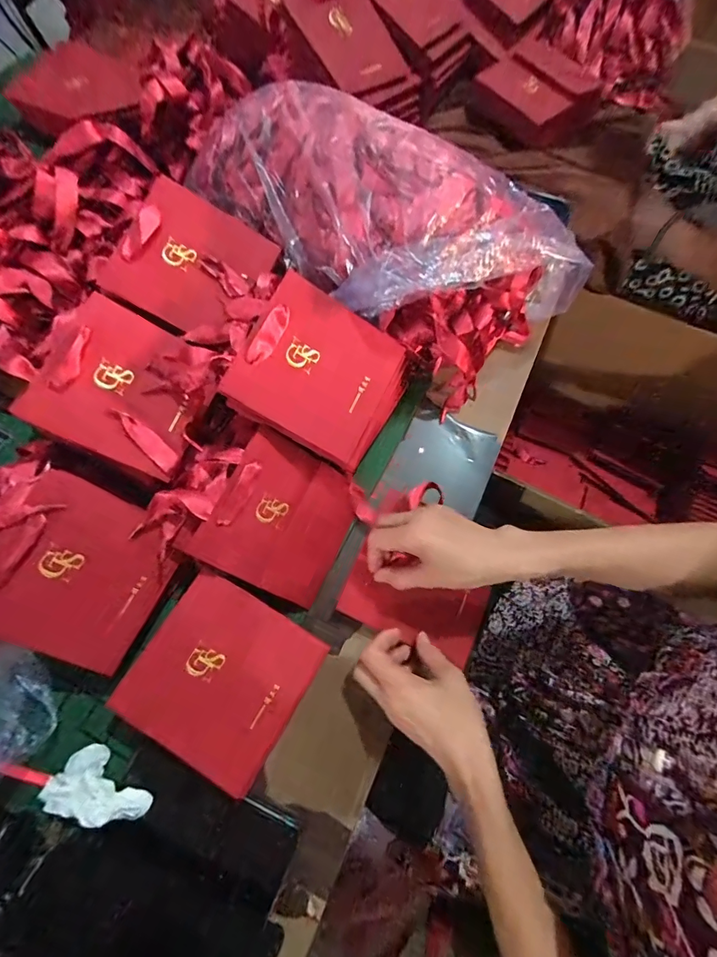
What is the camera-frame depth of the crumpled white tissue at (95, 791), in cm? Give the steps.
Opposite edges: (73, 754), (135, 820)
Physical span across the line of sight ≈ 8.0 cm
Span in the image = √((135 - 73)² + (820 - 754)²) = 91 px
Focal length ≈ 430 px
Distance from the camera = focal length × physical span / span in the image = 430 × 8.0 / 91 = 37.8 cm
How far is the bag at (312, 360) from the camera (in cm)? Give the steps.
Opposite edges: (254, 331), (391, 414)
Physical span across the line of sight ≈ 16.1 cm
Span in the image = √((391 - 254)² + (414 - 331)²) = 160 px
Distance from the camera = focal length × physical span / span in the image = 430 × 16.1 / 160 = 43.3 cm
